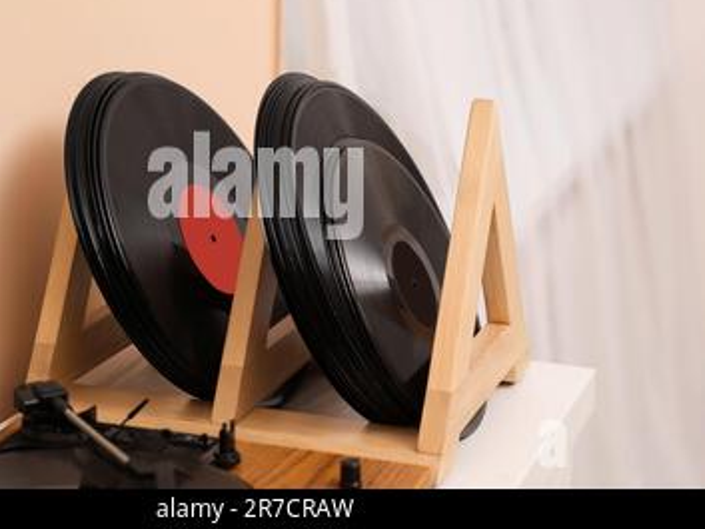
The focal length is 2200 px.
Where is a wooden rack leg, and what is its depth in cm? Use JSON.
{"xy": [462, 298], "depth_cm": 173.1}
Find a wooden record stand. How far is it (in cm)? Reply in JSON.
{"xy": [288, 352], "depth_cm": 189.4}
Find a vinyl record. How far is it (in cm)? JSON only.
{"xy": [364, 266], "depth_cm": 176.2}
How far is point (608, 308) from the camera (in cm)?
239.0
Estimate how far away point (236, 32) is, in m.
2.373
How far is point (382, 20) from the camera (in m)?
2.406
